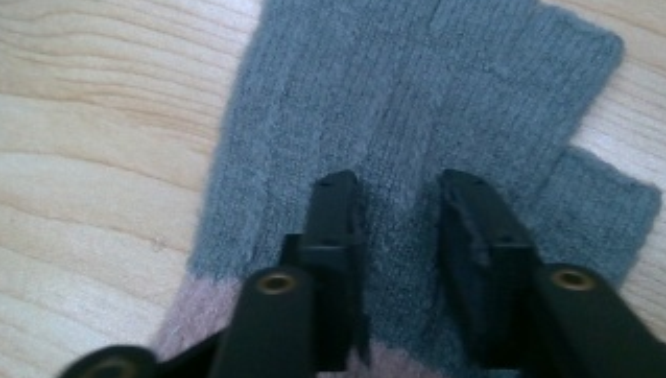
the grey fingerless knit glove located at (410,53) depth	10.4 cm
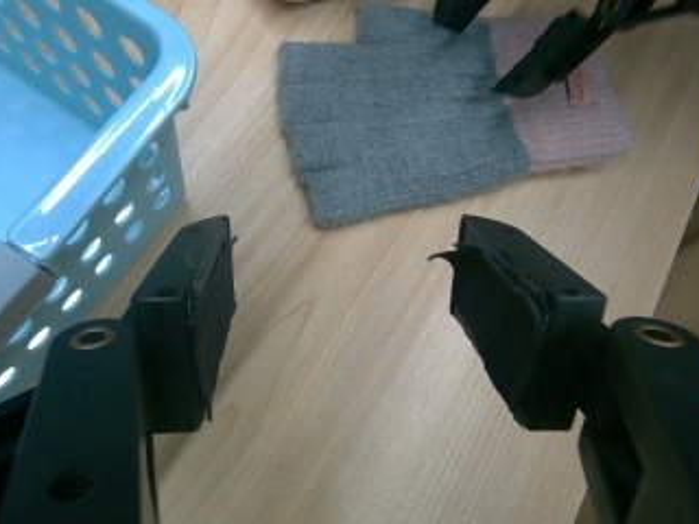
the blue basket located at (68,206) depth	9.4 cm
